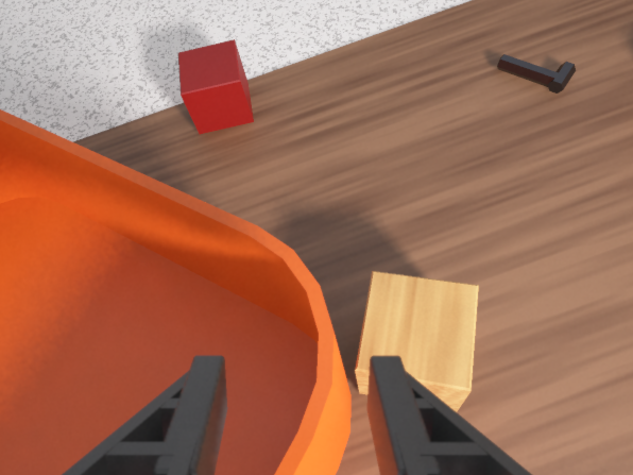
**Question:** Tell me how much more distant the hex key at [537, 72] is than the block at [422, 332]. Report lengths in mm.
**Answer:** approx. 87mm

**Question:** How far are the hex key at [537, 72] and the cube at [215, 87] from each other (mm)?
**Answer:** approx. 158mm

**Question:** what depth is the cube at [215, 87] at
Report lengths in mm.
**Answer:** approx. 248mm

